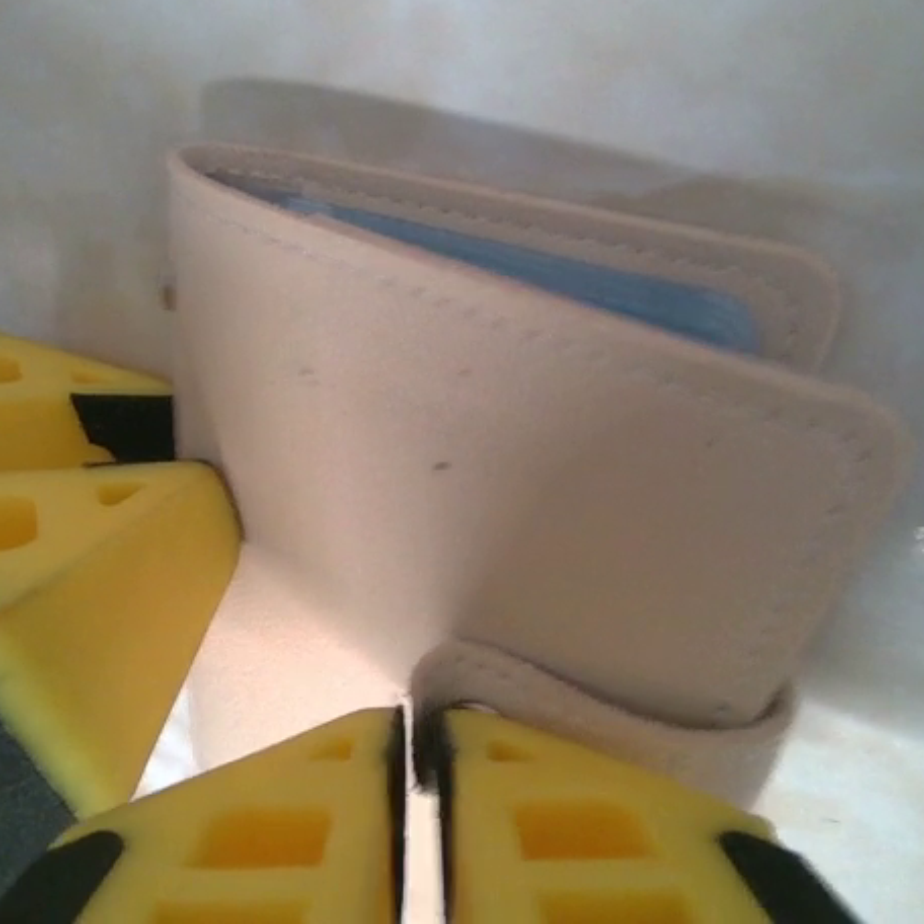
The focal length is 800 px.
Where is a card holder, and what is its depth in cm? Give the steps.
Pixel: (493, 467)
Endpoints: (179, 341), (862, 553)
Span in pixels = √((862 - 179)² + (553 - 341)²) = 715 px
Actual span ≈ 7.9 cm
Depth = focal length × actual span / span in pixels = 800 × 7.9 / 715 = 8.8 cm
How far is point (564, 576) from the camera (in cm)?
8.2
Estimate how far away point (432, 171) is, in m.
0.087
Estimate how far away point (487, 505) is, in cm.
8.3
